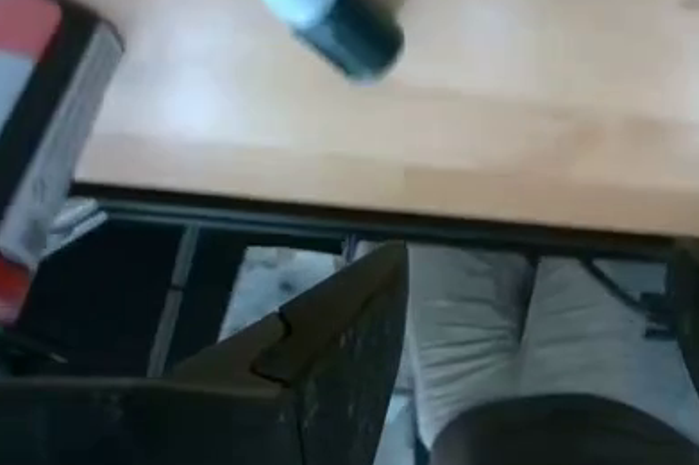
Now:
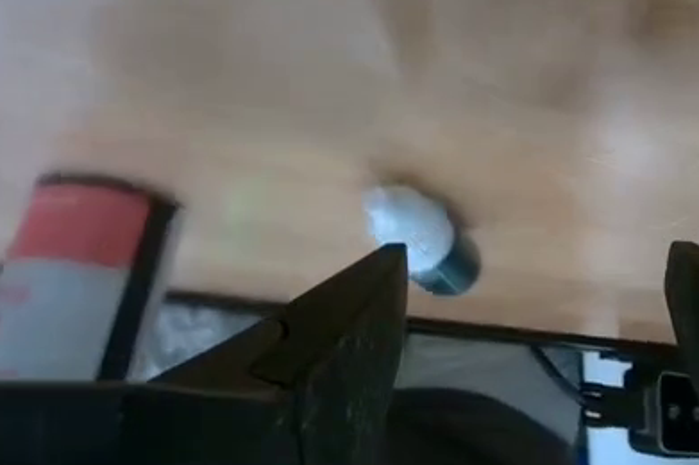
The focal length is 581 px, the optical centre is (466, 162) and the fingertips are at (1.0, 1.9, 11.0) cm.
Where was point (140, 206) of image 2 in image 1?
[53, 11]
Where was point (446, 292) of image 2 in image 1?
[351, 70]
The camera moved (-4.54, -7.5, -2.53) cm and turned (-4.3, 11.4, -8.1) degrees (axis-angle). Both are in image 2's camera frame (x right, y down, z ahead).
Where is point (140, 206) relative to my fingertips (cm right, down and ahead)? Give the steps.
Match in image 1: (53, 11)
Lens distortion: small
Corrected for the turn = (53, 11) rotated by (4.3, -11.4, 8.1) degrees = (-133, -150)
Shift in y = -150 - 206 = -356 px
Pixels from centre = -150 - 162 = -312 px
Depth = (focal length · move down - pixels from centre · move ahead) / shift = (581 · (-7.5) - (-312) · (-2.53)) / (-356) = (-4357.5 - 789.36) / (-356) = -5146.86 / (-356) = 14.5 cm
Right of the camera = (x - centre x) · depth / focal length = (140 - 466) · 14.5 / 581 = -8.1 cm
Down from the camera = (y - centre y) · depth / focal length = (206 - 162) · 14.5 / 581 = 1.1 cm
From the fingertips = (right, down, depth) - fingertips = (-8.1, 1.1, 14.5) - (1.0, 1.9, 11.0) = (-9.1, -0.8, 3.5) cm
If I closed now, would that point be between the fingertips? no
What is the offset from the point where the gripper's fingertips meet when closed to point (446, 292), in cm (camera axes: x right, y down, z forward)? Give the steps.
Match in image 1: (351, 70)
Lens distortion: small
Corrected for the turn = (351, 70) rotated by (4.3, -11.4, 8.1) degrees = (240, -8)
Shift in y = -8 - 292 = -300 px
Pixels from centre = -8 - 162 = -170 px
Depth = (focal length · move down - pixels from centre · move ahead) / shift = (581 · (-7.5) - (-170) · (-2.53)) / (-300) = (-4357.5 - 430.1) / (-300) = -4787.6 / (-300) = 16.0 cm
Right of the camera = (x - centre x) · depth / focal length = (446 - 466) · 16.0 / 581 = -0.6 cm
Down from the camera = (y - centre y) · depth / focal length = (292 - 162) · 16.0 / 581 = 3.6 cm
From the fingertips = (right, down, depth) - fingertips = (-0.6, 3.6, 16.0) - (1.0, 1.9, 11.0) = (-1.6, 1.7, 5.0) cm
If I closed now, would that point be between the fingertips? no
